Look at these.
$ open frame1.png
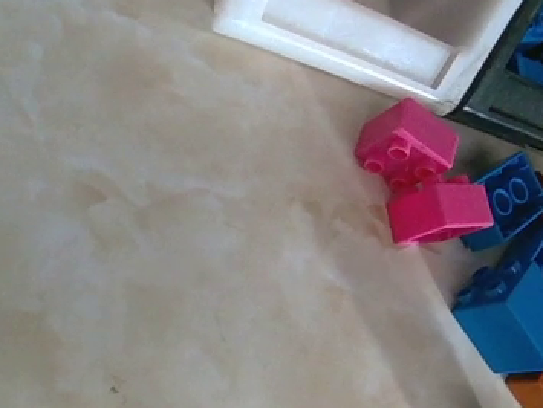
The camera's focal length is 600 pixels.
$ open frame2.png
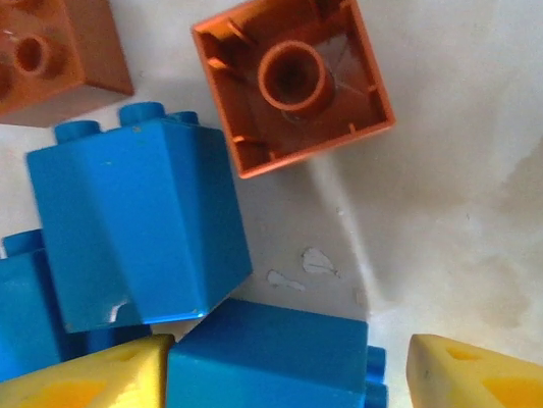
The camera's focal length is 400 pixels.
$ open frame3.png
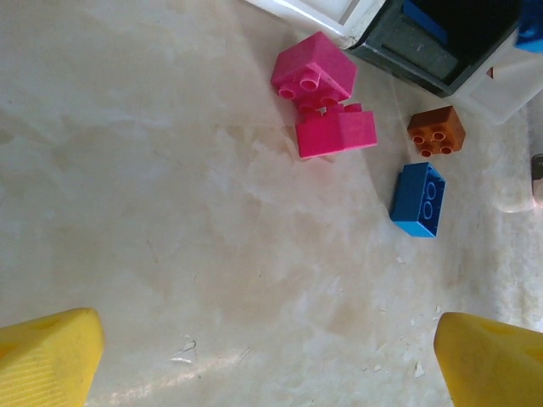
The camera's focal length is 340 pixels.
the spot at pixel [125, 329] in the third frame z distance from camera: 13 centimetres
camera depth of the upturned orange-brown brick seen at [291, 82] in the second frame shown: 9 centimetres
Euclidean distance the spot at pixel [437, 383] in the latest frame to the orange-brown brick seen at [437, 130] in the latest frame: 22 centimetres
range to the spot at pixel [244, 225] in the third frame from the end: 24 centimetres
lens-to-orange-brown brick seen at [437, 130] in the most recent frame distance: 25 centimetres
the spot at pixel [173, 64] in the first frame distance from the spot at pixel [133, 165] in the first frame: 5 centimetres
